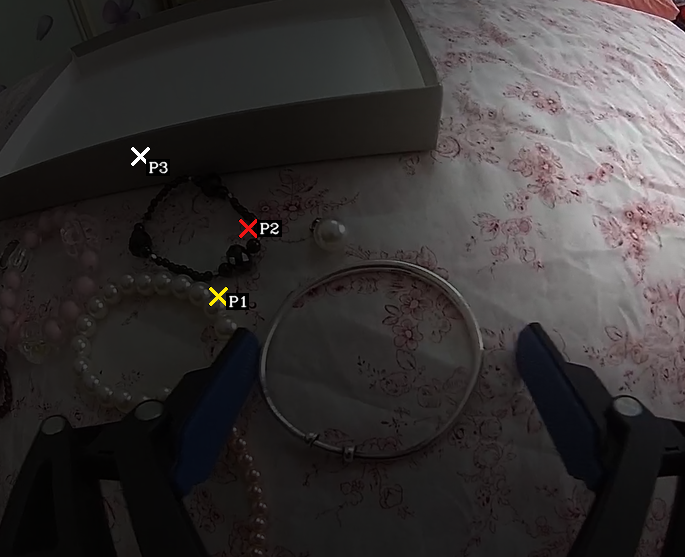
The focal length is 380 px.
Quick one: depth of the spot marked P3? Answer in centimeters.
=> 15.3 centimetres
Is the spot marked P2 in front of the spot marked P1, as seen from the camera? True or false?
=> false
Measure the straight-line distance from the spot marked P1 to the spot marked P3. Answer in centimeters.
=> 8.2 centimetres
